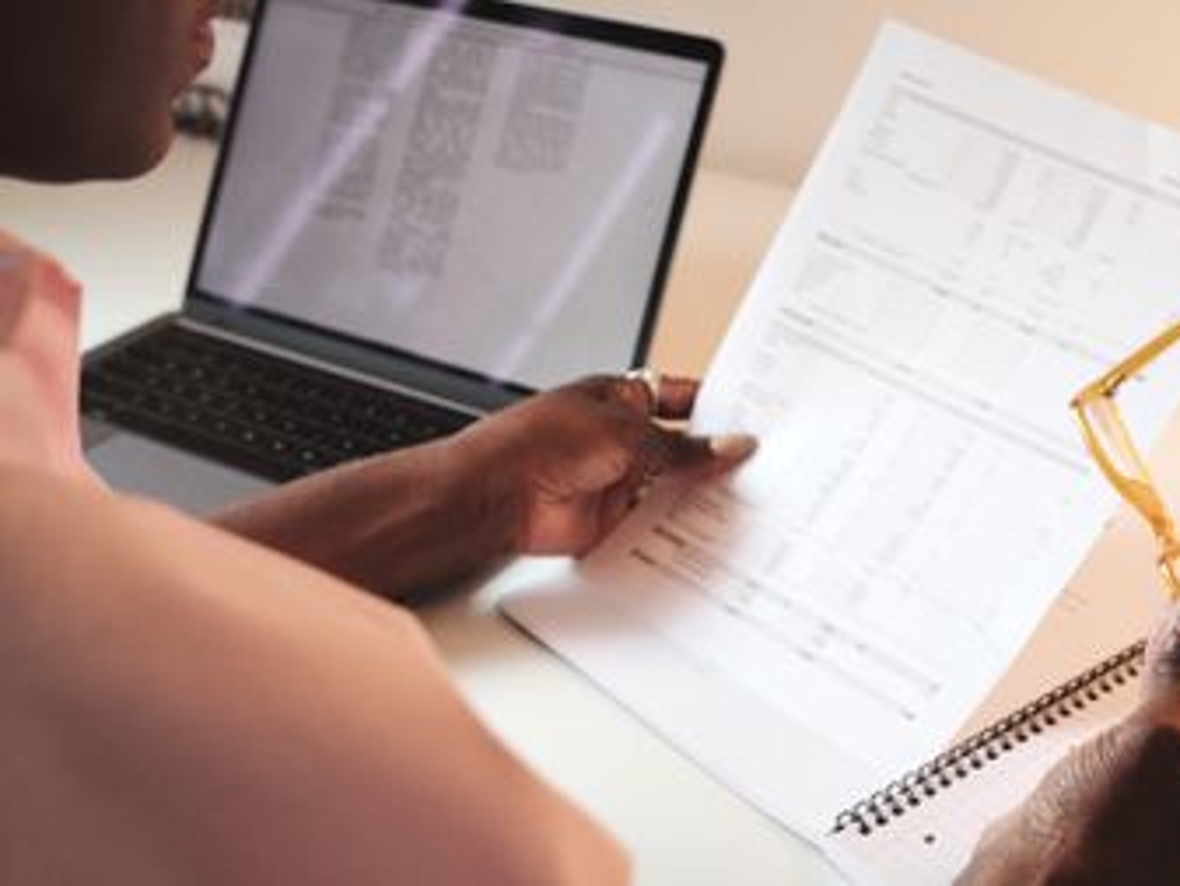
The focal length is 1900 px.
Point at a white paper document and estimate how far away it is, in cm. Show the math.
Location: (905, 425)
Edges: (695, 754), (1115, 110)
Apparent span = √((1115 - 695)² + (754 - 110)²) = 769 px
Physical span ≈ 28.9 cm
Depth = focal length × physical span / apparent span = 1900 × 28.9 / 769 = 71.4 cm
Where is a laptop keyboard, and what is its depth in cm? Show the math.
Location: (253, 404)
Edges: (82, 376), (463, 425)
Apparent span = √((463 - 82)² + (425 - 376)²) = 384 px
Physical span ≈ 16.8 cm
Depth = focal length × physical span / apparent span = 1900 × 16.8 / 384 = 83.1 cm
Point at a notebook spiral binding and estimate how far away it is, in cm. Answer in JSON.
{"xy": [1027, 723], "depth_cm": 67.7}
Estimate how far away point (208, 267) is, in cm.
91.7
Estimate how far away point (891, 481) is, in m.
0.717
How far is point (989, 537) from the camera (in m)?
0.691
